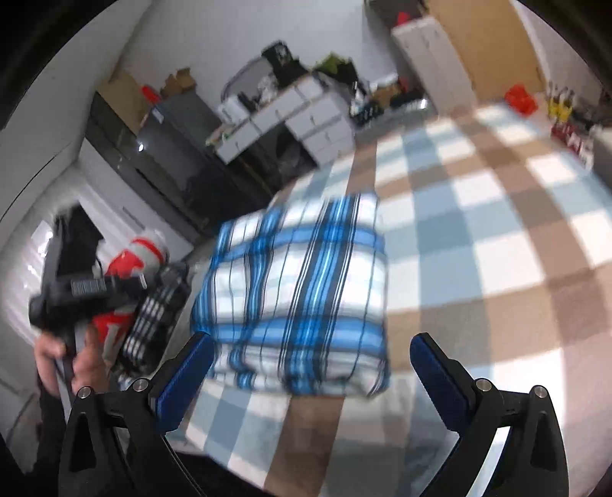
camera range to point column 203, row 92 ... 149 centimeters.
point column 432, row 307 depth estimate ... 20 centimeters.
point column 393, row 432 z distance from camera ... 15 centimeters.
depth of point column 433, row 289 ... 21 centimeters.
point column 253, row 438 z-depth ... 21 centimeters.
point column 262, row 407 or point column 323, row 104 farther away ... Point column 323, row 104.
straight-line distance point column 433, row 289 to point column 432, row 307 ... 2 centimeters.
